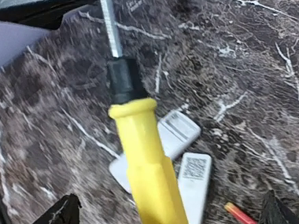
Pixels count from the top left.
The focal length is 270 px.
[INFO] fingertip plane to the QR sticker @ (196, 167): 18cm
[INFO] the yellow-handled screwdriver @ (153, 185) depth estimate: 10cm
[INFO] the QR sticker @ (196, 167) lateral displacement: 3cm to the right
